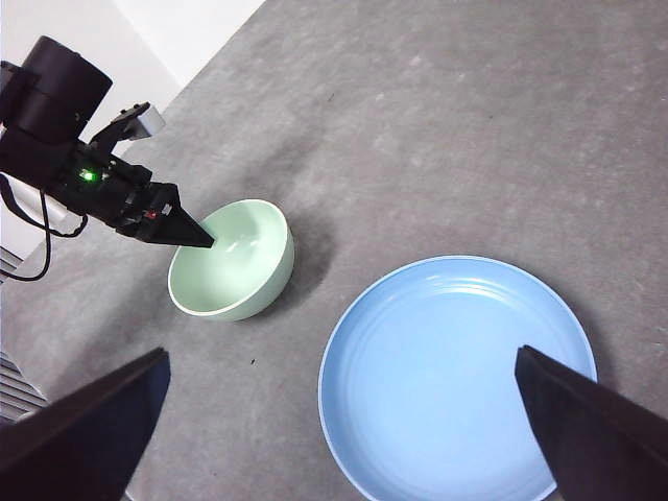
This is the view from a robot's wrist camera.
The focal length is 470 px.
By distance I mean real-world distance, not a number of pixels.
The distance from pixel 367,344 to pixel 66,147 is 291 mm.
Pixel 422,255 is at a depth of 436 mm.
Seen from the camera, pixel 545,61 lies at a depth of 519 mm.
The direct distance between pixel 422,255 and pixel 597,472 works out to 350 mm.
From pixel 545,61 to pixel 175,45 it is 1075 mm.
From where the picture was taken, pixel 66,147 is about 377 mm away.
